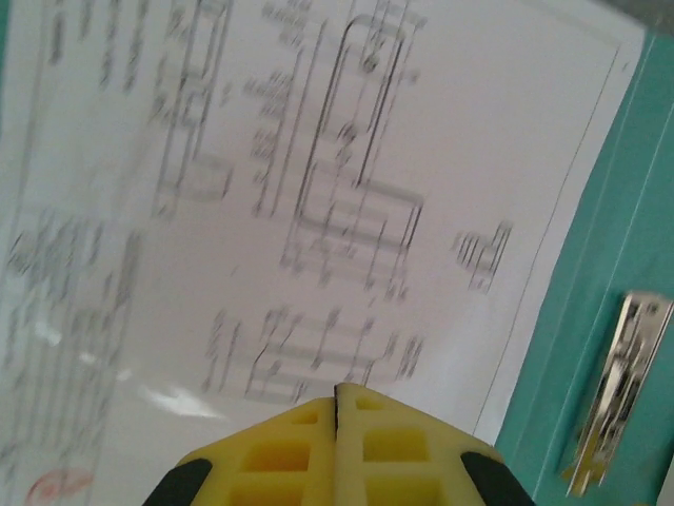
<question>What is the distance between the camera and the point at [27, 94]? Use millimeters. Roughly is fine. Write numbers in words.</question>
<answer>one hundred twenty-six millimetres</answer>
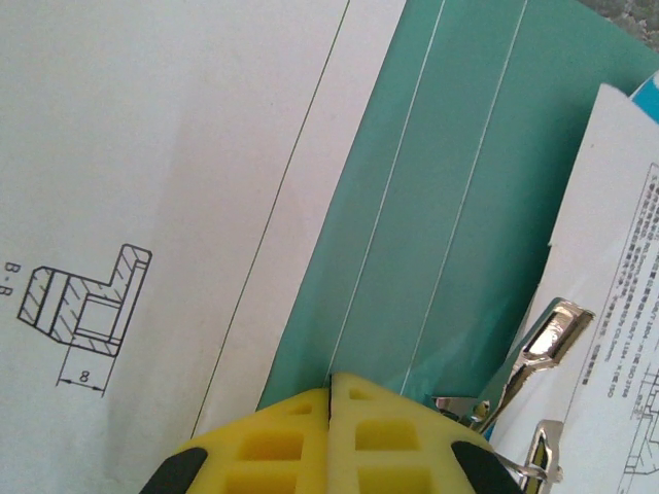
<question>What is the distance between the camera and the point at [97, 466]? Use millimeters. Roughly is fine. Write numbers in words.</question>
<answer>seventy-nine millimetres</answer>
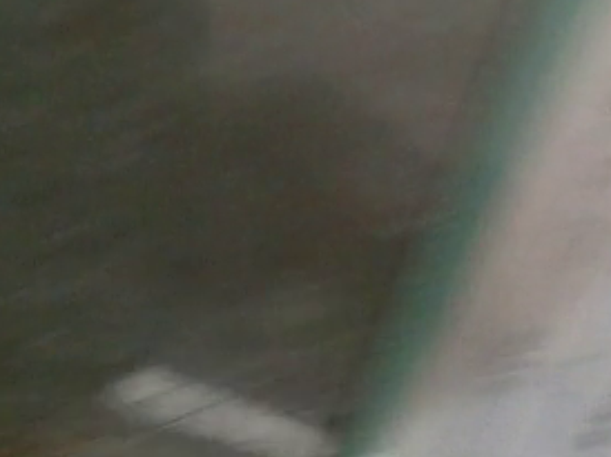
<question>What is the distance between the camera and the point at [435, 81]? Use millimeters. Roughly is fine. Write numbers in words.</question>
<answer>eighty-seven millimetres</answer>
